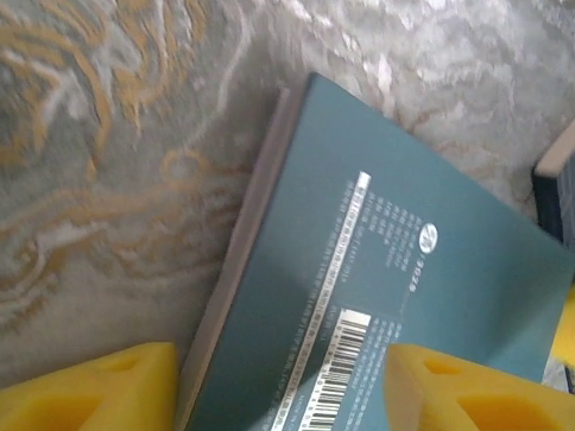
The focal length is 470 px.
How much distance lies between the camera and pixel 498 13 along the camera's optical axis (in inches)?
5.82

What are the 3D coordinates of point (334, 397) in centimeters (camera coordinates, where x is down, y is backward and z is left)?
(4.0, -10.5, -1.0)

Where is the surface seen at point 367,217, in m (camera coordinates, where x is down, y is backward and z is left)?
(0.000, -0.102, -0.017)

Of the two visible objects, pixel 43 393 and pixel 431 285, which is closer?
pixel 43 393

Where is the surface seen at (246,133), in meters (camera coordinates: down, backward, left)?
(-0.017, -0.097, 0.009)

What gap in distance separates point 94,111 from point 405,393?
7.2cm

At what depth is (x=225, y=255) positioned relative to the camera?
9.9 centimetres

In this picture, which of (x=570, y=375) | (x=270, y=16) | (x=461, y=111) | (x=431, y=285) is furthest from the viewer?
(x=570, y=375)

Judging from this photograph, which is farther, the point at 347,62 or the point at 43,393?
the point at 347,62

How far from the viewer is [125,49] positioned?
0.259 feet

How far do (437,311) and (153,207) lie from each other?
7.9 centimetres

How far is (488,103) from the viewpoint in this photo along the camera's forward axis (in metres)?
0.152

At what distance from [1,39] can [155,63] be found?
2.4 centimetres

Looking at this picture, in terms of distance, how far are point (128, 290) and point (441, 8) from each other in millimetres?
112

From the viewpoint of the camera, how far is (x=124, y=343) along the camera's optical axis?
0.088 meters

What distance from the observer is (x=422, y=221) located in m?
0.114

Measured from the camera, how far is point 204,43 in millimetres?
88

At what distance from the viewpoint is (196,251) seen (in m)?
0.095

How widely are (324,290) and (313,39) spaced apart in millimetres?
55

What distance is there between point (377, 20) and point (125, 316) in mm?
91

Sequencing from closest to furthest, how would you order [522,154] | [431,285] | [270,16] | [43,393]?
[43,393] → [270,16] → [431,285] → [522,154]

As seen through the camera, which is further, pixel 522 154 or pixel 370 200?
pixel 522 154

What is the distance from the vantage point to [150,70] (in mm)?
82
